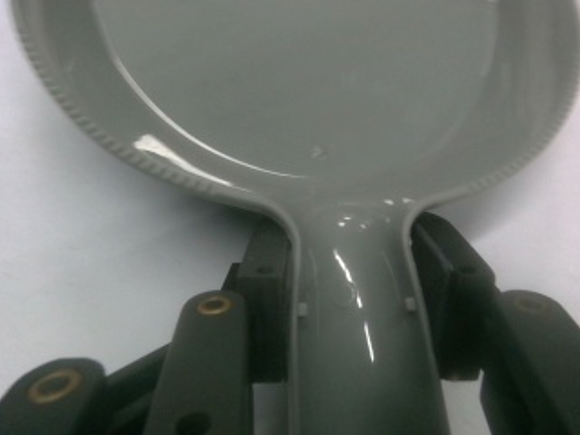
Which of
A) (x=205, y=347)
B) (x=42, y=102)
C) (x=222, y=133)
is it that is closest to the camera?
(x=205, y=347)

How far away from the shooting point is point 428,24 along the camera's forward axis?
14.4 centimetres

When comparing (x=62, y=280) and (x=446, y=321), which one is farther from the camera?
(x=62, y=280)

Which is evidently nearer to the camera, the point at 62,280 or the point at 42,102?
the point at 62,280

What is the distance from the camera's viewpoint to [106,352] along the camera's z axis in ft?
0.36

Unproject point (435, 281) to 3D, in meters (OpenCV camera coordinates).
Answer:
(0.029, 0.013, 0.076)

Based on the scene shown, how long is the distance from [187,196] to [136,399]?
2.83 inches

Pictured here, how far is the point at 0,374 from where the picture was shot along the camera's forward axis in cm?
10.6

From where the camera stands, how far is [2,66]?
14.1cm

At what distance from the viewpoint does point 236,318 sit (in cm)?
6.6

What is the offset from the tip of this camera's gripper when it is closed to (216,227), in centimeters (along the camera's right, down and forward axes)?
(-3.8, -0.4, 0.9)

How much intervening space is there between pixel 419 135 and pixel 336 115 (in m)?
0.03

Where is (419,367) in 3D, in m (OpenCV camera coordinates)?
(0.024, 0.027, 0.070)

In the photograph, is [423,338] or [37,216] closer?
[423,338]

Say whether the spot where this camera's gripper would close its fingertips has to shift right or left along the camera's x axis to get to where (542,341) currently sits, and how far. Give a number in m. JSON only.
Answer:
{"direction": "right", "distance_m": 0.022}

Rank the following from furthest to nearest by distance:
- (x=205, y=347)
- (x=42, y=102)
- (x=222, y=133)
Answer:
(x=42, y=102), (x=222, y=133), (x=205, y=347)

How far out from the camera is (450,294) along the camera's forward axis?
7.1cm

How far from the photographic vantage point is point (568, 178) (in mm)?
136

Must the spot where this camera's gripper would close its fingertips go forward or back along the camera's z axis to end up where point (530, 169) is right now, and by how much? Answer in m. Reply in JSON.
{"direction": "forward", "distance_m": 0.024}

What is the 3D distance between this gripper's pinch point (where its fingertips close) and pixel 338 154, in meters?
0.03

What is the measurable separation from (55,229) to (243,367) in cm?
9.3

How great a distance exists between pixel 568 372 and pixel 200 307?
57 mm

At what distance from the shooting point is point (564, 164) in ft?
0.45

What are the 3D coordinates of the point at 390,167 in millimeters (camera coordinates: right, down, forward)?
(30, -15, 115)

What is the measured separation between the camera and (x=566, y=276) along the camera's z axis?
0.12 metres

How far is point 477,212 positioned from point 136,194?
111 mm
